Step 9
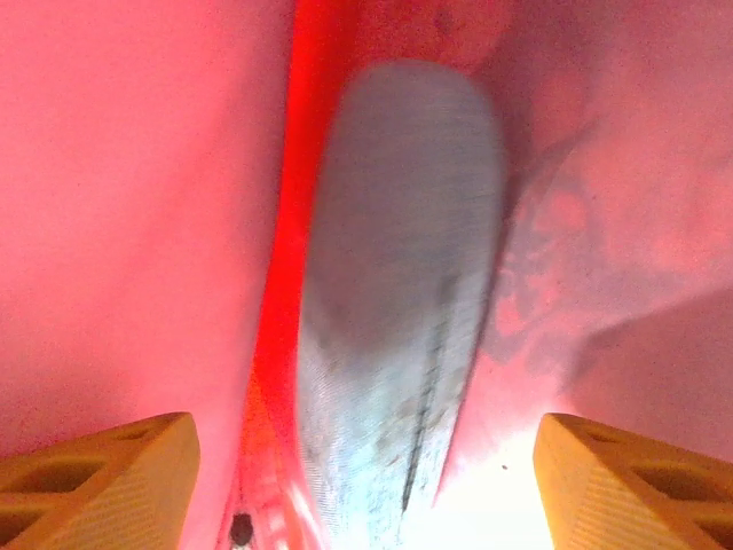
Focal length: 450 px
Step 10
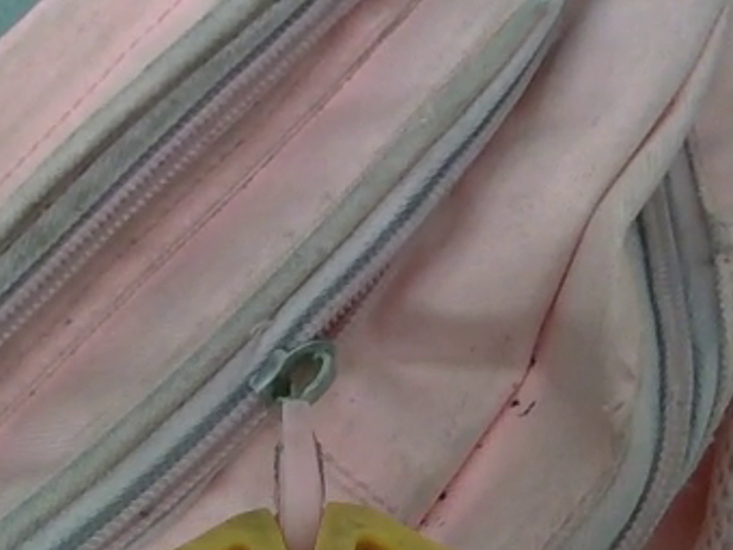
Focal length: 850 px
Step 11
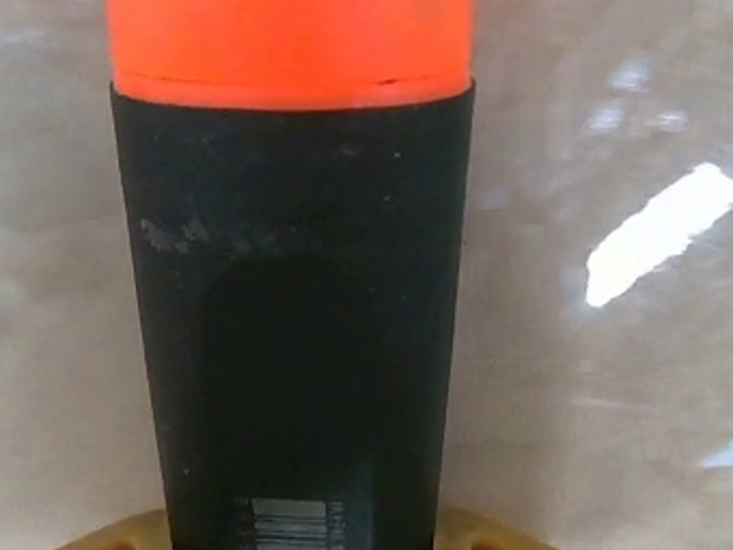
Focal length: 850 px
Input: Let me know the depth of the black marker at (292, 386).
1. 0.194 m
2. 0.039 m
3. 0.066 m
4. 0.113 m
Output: 3
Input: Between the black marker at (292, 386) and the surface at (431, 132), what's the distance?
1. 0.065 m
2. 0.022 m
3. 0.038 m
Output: 2
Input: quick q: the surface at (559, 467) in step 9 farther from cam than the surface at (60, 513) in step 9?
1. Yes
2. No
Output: 1
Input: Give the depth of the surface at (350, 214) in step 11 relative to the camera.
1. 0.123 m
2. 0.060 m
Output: 2
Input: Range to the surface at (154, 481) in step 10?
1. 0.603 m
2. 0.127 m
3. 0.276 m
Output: 2
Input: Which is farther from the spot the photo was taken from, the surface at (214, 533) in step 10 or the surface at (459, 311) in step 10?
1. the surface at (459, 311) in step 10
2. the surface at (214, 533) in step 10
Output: 1
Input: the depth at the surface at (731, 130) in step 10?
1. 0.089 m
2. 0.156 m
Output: 2
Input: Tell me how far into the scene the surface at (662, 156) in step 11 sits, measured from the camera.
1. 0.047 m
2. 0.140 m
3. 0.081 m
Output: 3
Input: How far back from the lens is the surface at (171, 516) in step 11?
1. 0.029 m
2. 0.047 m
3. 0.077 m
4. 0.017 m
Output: 3
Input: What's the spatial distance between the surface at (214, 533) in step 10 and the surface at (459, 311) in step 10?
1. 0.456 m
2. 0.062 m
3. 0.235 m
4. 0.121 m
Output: 2
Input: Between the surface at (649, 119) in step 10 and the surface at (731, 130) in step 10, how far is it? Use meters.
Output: 0.027 m.
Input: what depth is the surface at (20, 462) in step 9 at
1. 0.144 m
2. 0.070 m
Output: 2
